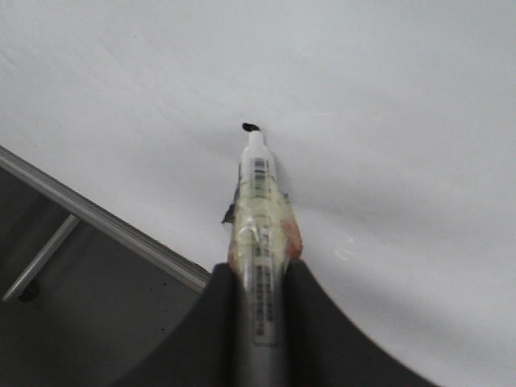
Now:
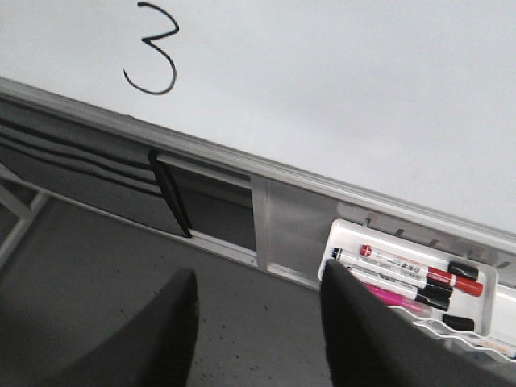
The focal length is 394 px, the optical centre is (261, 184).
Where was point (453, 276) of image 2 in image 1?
out of view
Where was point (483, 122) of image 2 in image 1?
out of view
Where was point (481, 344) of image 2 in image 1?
out of view
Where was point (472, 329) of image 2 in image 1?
out of view
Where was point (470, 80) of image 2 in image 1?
out of view
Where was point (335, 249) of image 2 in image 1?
out of view
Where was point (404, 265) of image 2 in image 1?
out of view
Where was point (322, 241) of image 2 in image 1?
out of view
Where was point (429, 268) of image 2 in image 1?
out of view
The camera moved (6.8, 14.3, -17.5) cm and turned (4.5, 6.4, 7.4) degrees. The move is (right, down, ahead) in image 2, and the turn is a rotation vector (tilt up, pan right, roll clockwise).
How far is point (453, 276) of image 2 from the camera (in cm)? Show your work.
In image 1: out of view, so can't triangulate
Depth by eye: about 47.4 cm
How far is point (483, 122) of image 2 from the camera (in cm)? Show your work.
In image 1: out of view, so can't triangulate
Depth by eye: about 30.7 cm
